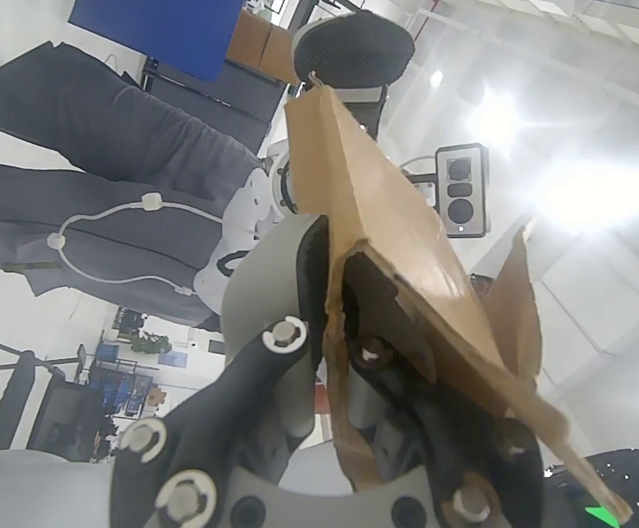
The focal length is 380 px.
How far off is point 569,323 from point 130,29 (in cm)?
577.4

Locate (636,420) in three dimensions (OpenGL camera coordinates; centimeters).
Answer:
(341.4, -169.3, -386.8)

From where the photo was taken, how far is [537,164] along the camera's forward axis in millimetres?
5441

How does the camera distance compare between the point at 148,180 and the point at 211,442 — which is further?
the point at 148,180

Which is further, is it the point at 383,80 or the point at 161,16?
the point at 161,16

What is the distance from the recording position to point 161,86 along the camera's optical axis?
3632mm

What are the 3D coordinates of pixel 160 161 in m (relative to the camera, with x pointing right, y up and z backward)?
(-0.332, 0.214, -0.797)

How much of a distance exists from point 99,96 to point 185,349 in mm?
4921

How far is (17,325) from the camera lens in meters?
2.672

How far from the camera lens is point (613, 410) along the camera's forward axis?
4106 millimetres

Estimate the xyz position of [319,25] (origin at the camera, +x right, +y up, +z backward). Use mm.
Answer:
(0, 108, -167)

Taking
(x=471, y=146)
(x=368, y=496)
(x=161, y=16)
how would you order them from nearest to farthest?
(x=368, y=496), (x=471, y=146), (x=161, y=16)

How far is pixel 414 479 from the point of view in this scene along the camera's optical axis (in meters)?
0.066

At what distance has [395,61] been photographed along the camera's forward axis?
184 millimetres

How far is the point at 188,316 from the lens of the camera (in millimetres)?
810

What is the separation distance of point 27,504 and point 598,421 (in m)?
5.448

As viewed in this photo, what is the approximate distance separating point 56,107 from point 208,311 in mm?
498

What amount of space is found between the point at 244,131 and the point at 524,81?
4.770 meters

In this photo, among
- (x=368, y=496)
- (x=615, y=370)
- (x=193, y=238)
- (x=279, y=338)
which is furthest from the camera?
(x=615, y=370)

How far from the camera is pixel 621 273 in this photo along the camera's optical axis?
4416 millimetres

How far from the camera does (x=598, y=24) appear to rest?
487.2cm

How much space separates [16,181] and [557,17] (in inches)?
286.57
